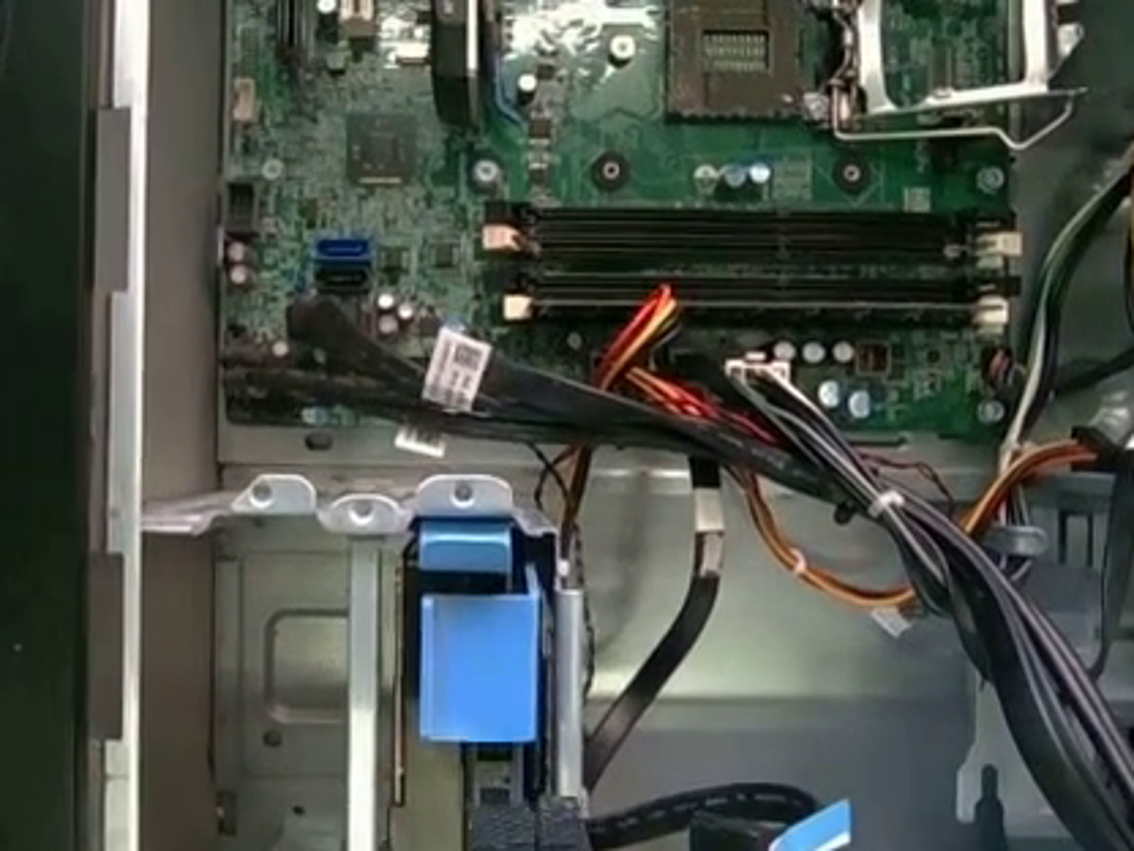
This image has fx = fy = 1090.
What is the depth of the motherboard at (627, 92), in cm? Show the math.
Physical span ≈ 23.5 cm
Endpoints: (227, 85), (1012, 100)
Span in the image = √((1012 - 227)² + (100 - 85)²) = 785 px
Distance from the camera = focal length × physical span / span in the image = 1090 × 23.5 / 785 = 32.6 cm
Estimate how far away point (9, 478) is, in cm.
17.8
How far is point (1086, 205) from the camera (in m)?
0.33
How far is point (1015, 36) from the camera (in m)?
0.32
